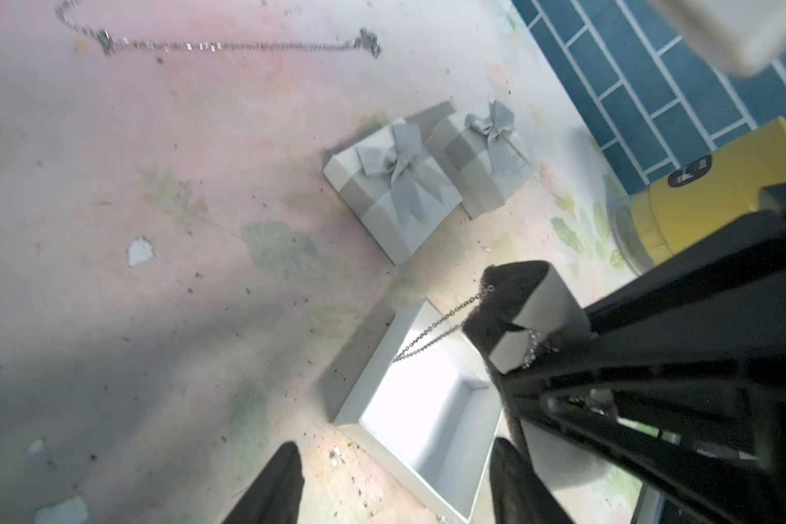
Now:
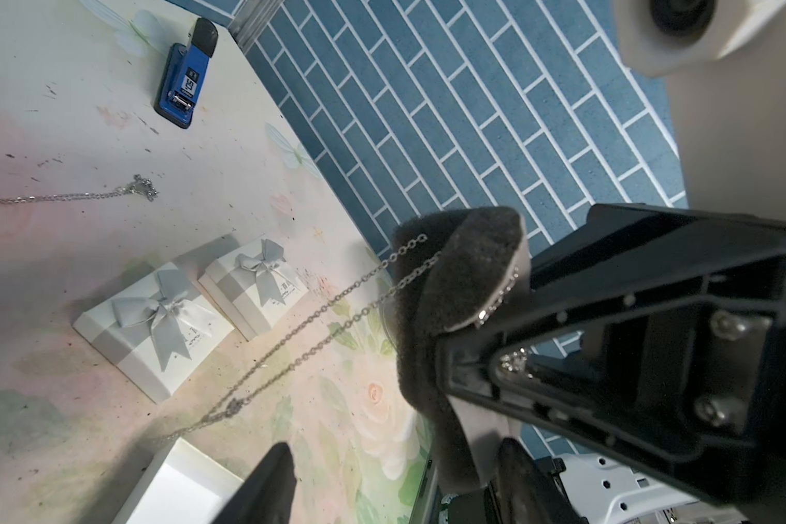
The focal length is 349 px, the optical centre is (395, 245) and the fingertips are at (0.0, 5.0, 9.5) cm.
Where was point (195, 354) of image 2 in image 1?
[429, 218]
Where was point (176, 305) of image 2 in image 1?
[412, 161]
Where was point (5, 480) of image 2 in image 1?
[285, 301]
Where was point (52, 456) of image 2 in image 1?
[316, 290]
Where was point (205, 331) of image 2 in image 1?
[436, 197]
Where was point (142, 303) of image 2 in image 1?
[382, 153]
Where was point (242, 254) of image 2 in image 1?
[471, 115]
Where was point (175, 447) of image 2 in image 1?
[422, 309]
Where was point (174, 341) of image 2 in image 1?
[411, 200]
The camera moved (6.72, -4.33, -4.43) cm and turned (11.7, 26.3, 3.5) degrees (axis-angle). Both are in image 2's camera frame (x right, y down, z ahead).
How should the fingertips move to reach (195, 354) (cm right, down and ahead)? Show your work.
Match in image 1: (429, 218)
Lens distortion: small
With the camera's turn undone = (429, 218) rotated by (-11.7, -26.3, -3.5) degrees = (263, 294)
Disparity in x = 263 − 195 = 68 px
Pixels from centre = 263 − 395 = -132 px
Depth = (focal length × move right − pixels from centre × move ahead) ÷ disparity = (349 × 6.72 − (-132) × (-4.43)) ÷ 68 = (2345.28 − 584.76) ÷ 68 = 1760.52 ÷ 68 = 25.9 cm
Right of the camera ≈ -14.8 cm
Down from the camera ≈ 7.5 cm
Offset = (right, down, depth) − fingertips = (-14.8, 7.5, 25.9) − (0.0, 5.0, 9.5) = (-14.8, 2.5, 16.4) cm
If I closed now, would that point be between the fingertips? no
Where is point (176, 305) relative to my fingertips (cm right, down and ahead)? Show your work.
Match in image 1: (412, 161)
Lens distortion: small, but non-square pixels can throw off triangulation
Depth by eye ≈ 26.3 cm
Right of the camera ≈ -16.4 cm
Down from the camera ≈ 4.2 cm
Offset = (right, down, depth) − fingertips = (-16.4, 4.2, 26.3) − (0.0, 5.0, 9.5) = (-16.4, -0.8, 16.8) cm
If I closed now, would that point be between the fingertips? no
